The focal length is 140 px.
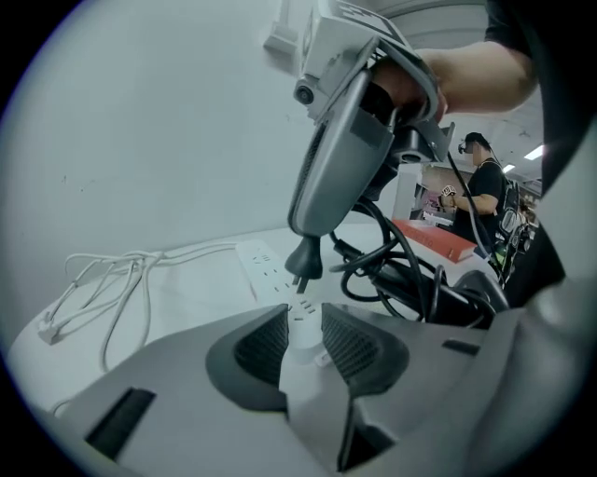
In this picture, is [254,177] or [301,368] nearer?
[301,368]

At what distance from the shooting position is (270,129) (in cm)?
30.5

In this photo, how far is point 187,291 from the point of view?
157mm

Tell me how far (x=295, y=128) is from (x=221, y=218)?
31.7 centimetres

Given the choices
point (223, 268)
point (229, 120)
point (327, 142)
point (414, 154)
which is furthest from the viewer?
point (229, 120)

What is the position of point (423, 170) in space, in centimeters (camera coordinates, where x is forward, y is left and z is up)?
(98.2, -115.1, 63.0)

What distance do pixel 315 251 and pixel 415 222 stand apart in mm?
529

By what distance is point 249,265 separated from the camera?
0.177 meters

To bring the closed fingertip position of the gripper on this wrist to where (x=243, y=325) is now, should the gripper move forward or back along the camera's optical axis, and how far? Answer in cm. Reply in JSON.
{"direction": "back", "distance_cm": 3.8}

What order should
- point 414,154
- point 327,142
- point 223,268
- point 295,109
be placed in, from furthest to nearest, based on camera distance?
point 295,109
point 223,268
point 414,154
point 327,142

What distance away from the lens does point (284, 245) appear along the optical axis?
0.306 meters

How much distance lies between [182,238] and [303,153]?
39.6cm

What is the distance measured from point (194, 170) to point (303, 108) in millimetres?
343

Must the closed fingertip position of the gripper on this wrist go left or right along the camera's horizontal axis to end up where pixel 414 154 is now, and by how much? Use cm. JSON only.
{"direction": "right", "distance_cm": 8.3}

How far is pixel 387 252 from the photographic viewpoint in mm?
83

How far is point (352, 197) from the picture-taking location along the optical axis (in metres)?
0.071

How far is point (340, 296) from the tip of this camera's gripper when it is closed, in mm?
80

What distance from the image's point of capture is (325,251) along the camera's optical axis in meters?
0.297

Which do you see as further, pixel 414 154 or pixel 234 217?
pixel 234 217

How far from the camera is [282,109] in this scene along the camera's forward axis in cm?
29.7

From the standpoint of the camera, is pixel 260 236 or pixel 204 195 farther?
pixel 260 236

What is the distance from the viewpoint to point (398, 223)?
0.414 metres

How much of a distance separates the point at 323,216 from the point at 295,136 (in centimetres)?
38.9

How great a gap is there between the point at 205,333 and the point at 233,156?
1.122 feet

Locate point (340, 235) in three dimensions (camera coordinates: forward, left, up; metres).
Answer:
(0.383, -0.114, 0.007)

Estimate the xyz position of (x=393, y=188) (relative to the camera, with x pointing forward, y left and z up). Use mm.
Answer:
(851, -650, 343)

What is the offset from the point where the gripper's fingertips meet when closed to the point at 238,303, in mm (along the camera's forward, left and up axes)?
(43, 82, -26)
